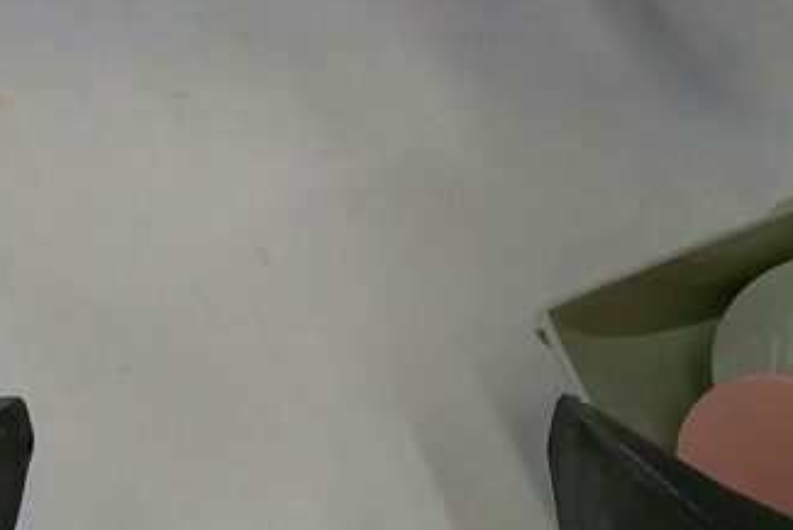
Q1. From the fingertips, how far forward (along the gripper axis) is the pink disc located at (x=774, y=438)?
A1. 81 millimeters

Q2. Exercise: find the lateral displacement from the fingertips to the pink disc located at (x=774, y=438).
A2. 148 millimeters right

